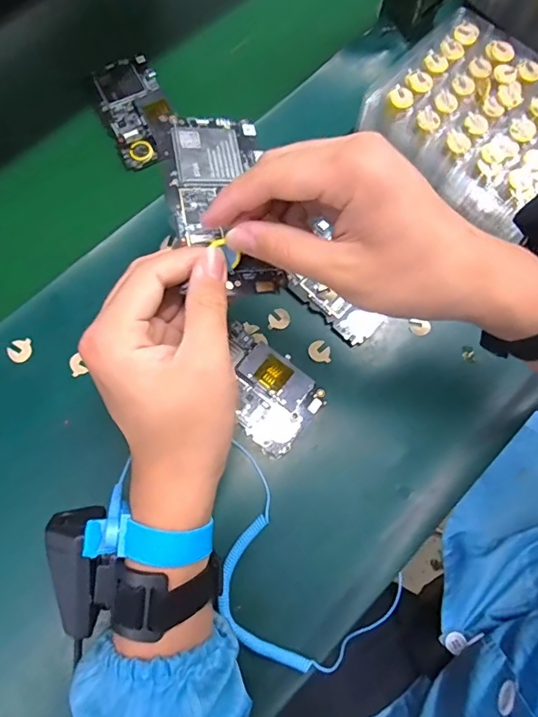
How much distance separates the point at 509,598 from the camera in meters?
0.46

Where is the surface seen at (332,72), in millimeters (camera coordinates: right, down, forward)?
(63, -284, 468)

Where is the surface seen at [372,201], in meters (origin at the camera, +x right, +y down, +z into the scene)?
(0.047, -0.071, 0.213)

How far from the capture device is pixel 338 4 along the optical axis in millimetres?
501

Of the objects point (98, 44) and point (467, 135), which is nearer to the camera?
point (467, 135)

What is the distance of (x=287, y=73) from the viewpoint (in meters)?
0.55

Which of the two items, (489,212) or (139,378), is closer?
(139,378)

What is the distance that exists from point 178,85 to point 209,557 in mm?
525

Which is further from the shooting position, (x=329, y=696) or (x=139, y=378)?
(x=329, y=696)

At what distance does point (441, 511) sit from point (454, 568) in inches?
7.41

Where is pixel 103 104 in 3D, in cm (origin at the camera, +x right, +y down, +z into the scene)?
(-16.1, -24.8, 46.0)

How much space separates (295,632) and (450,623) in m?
0.21

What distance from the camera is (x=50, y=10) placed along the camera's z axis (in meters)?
0.61

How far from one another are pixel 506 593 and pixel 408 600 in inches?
4.16

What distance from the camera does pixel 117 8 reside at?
0.61m

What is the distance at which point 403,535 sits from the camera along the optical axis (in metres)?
0.35

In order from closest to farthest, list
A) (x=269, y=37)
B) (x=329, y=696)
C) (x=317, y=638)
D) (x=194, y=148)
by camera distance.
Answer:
(x=194, y=148) → (x=317, y=638) → (x=329, y=696) → (x=269, y=37)

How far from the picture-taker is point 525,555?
0.49m

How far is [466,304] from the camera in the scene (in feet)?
0.76

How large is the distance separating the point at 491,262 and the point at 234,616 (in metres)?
0.29

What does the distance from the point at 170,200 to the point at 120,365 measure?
11.6cm

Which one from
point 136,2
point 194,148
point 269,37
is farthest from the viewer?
point 136,2

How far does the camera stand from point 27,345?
383 mm
